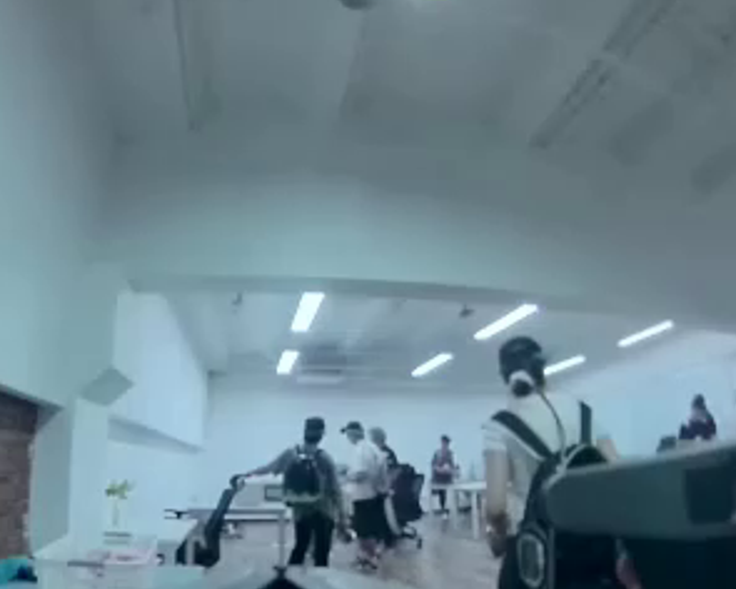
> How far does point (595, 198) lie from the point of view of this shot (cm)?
Roughly 310.3 cm.
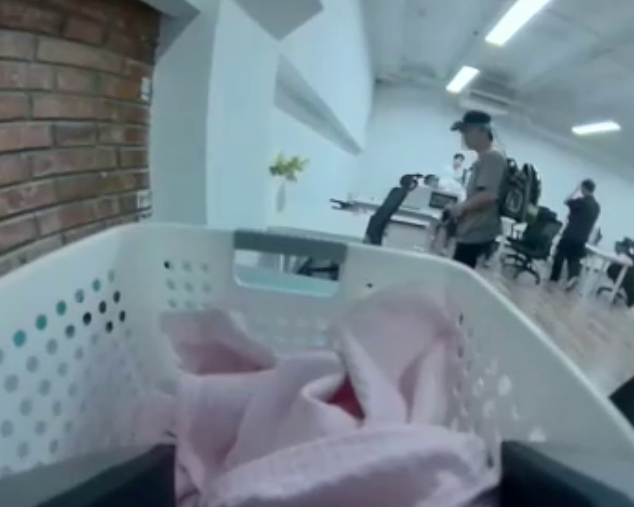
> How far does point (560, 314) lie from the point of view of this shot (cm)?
Roughly 247.1 cm.
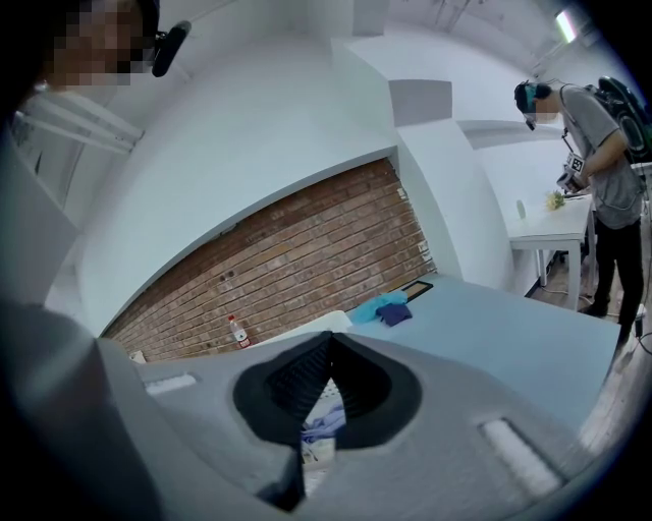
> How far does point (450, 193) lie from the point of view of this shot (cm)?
Roughly 55.6 cm.
